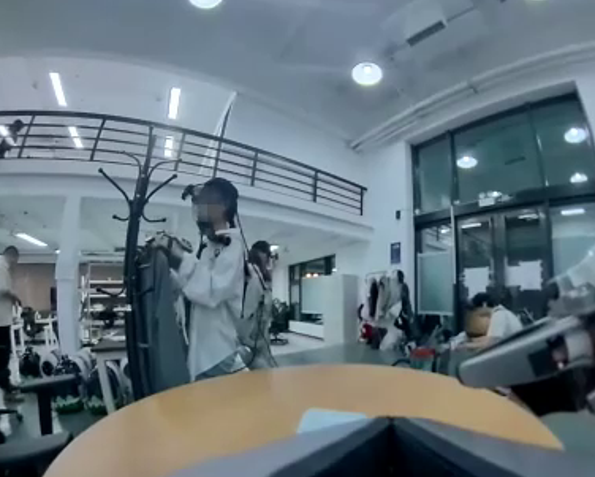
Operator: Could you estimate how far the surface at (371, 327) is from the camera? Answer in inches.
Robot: Somewhere near 151.3in.
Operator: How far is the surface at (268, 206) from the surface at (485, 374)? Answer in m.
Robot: That's roughly 3.839m.
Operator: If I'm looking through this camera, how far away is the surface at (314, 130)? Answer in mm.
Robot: Roughly 4812mm from the viewpoint.
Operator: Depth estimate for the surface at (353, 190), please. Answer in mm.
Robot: 4888mm from the camera.
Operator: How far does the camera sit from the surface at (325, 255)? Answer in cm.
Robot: Roughly 559.3cm.
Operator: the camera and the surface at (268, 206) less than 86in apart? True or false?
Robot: false
